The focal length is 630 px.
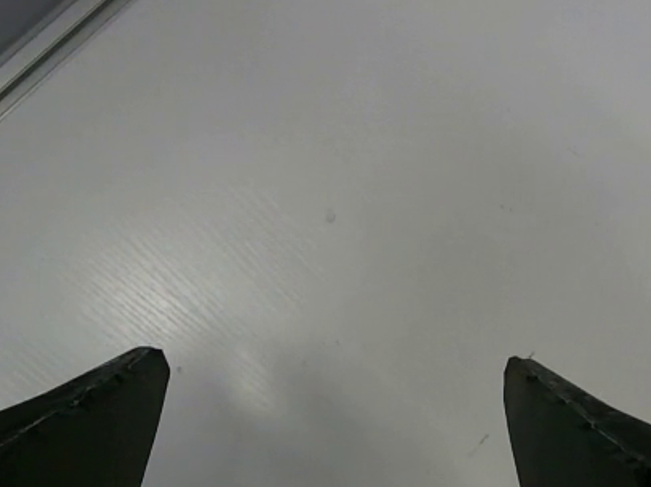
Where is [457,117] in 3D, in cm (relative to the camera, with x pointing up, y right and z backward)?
(7.5, 7.9, -38.0)

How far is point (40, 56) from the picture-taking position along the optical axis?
35.1 centimetres

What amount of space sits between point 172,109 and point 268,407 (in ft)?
0.549

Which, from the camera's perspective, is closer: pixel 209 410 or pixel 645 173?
pixel 209 410

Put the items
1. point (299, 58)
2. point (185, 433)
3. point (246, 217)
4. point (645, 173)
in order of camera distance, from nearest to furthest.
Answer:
point (185, 433) → point (246, 217) → point (299, 58) → point (645, 173)

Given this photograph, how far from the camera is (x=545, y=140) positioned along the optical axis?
0.389 m

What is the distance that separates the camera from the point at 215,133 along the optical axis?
351mm

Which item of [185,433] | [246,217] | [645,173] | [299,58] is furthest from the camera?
[645,173]

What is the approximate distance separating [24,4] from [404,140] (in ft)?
0.721

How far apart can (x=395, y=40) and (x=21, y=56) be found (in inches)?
8.13

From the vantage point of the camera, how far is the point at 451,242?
365 mm

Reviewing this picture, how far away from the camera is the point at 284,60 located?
0.366 metres

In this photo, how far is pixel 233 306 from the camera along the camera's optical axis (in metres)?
0.335

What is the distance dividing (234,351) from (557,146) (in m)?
0.232

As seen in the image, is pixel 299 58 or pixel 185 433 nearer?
pixel 185 433

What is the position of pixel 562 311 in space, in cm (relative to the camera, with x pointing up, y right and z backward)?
(-4.1, 14.3, -37.1)

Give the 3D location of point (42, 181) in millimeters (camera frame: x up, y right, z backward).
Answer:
(31, -143, -329)

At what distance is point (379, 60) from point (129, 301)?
197mm

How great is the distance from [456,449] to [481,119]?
19.6 centimetres

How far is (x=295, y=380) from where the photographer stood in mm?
333

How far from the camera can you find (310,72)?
0.368 m

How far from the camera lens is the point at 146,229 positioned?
13.14 inches

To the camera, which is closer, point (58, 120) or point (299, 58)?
point (58, 120)
